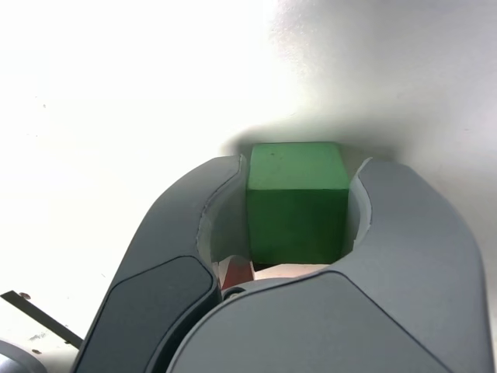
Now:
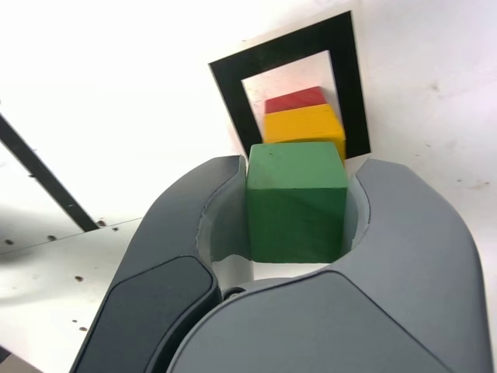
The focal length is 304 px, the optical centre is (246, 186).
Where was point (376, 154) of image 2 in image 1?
hidden
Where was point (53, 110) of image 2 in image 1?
[75, 301]
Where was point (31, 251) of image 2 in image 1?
out of view
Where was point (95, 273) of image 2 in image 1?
out of view
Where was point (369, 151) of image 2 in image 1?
hidden
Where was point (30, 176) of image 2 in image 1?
[66, 342]
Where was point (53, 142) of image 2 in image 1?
[80, 321]
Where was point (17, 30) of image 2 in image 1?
[34, 253]
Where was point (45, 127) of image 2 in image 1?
[70, 312]
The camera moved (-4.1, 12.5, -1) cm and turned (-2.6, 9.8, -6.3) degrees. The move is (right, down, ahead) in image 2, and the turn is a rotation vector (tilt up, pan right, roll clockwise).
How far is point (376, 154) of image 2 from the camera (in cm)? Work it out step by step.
Same point in image 1: hidden, so can't triangulate
Depth by eye ≈ 24.5 cm
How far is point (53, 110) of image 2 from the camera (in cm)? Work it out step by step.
Same point in image 1: (75, 301)
Lens distortion: small
With the camera's turn undone = (75, 301) rotated by (2.6, -9.8, 6.3) degrees = (-11, 274)
Shift in y = 274 - 110 = 164 px
Pixels from centre = 274 - 186 = 88 px
Depth = (focal length · move down - pixels from centre · move ahead) / shift = (304 · 12.5 - 88 · (-1)) / 164 = (3800 - (-88)) / 164 = 3888 / 164 = 23.7 cm
